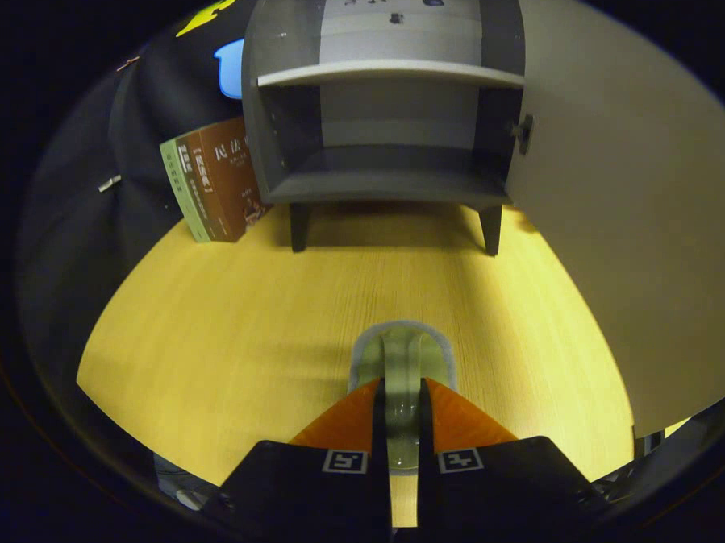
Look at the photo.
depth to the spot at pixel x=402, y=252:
36cm
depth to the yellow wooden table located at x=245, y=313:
31cm
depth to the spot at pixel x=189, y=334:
29cm
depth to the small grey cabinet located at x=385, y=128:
49cm
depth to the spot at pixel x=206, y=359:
26cm
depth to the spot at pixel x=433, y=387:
13cm
